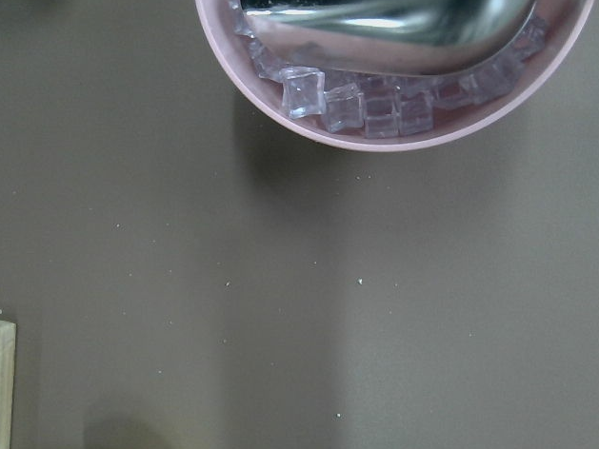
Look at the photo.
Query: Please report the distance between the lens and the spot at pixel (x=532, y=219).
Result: 29.9 centimeters.
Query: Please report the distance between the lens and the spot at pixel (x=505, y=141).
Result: 30.0 centimeters.
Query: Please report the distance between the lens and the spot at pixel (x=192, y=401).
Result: 33.9 centimeters.
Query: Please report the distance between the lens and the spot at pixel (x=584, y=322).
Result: 29.7 centimeters.
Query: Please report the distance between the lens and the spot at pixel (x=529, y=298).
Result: 30.1 centimeters.
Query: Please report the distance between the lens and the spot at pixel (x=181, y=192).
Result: 33.5 centimeters.
